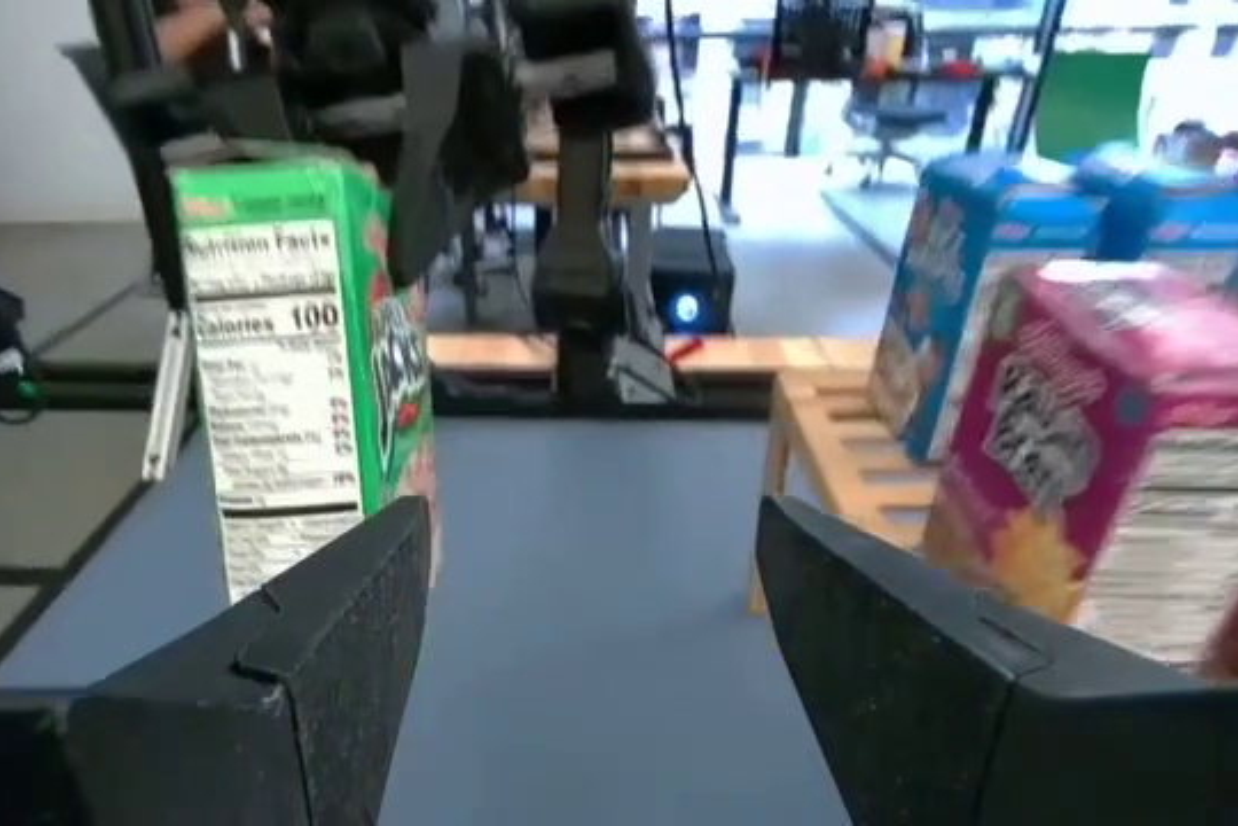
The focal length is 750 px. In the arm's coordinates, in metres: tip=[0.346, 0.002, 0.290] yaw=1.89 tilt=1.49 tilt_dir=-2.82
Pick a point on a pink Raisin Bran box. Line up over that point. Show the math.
Pink Raisin Bran box: pixel (1103, 515)
Spot straight below the gripper: below the image
Offset right in the image ~ 0.120 m
Offset up in the image ~ 0.053 m
Image right, in the arm's axes = (cos(yaw), sin(yaw)) = (cos(1.89), sin(1.89)) = (-0.314, 0.949)
Image up, in the arm's axes = (-sin(yaw), cos(yaw)) = (-0.949, -0.314)
Move = offset right * image right + offset up * image up = 0.120 * (-0.314, 0.949) + 0.053 * (-0.949, -0.314) = (-0.088, 0.097) m
New position = tip + move = (0.346, 0.002) + (-0.088, 0.097) = (0.258, 0.099) m
Distance to move = sqrt((-0.088)**2 + 0.097**2) = 0.131 m
Already lined up (within 0.02 m)? 0.131 >= 0.02, so no
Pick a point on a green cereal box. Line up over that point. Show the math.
Green cereal box: pixel (308, 331)
Spot straight below the gripper: below the image
Offset right in the image ~ -0.063 m
Offset up in the image ~ 0.073 m
Image right, in the arm's axes = (cos(yaw), sin(yaw)) = (cos(1.89), sin(1.89)) = (-0.314, 0.949)
Image up, in the arm's axes = (-sin(yaw), cos(yaw)) = (-0.949, -0.314)
Move = offset right * image right + offset up * image up = -0.063 * (-0.314, 0.949) + 0.073 * (-0.949, -0.314) = (-0.049, -0.083) m
New position = tip + move = (0.346, 0.002) + (-0.049, -0.083) = (0.297, -0.081) m
Distance to move = sqrt((-0.049)**2 + (-0.083)**2) = 0.096 m
Already lined up (within 0.02 m)? 0.096 >= 0.02, so no
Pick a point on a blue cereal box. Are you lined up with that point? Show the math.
Blue cereal box: pixel (1000, 214)
Spot straight below the gripper: below the image
Offset right in the image ~ 0.162 m
Offset up in the image ~ 0.192 m
Image right, in the arm's axes = (cos(yaw), sin(yaw)) = (cos(1.89), sin(1.89)) = (-0.314, 0.949)
Image up, in the arm's axes = (-sin(yaw), cos(yaw)) = (-0.949, -0.314)
Move = offset right * image right + offset up * image up = 0.162 * (-0.314, 0.949) + 0.192 * (-0.949, -0.314) = (-0.233, 0.093) m
New position = tip + move = (0.346, 0.002) + (-0.233, 0.093) = (0.113, 0.095) m
Distance to move = sqrt((-0.233)**2 + 0.093**2) = 0.251 m
Lined up (within 0.02 m)? 0.251 >= 0.02, so no
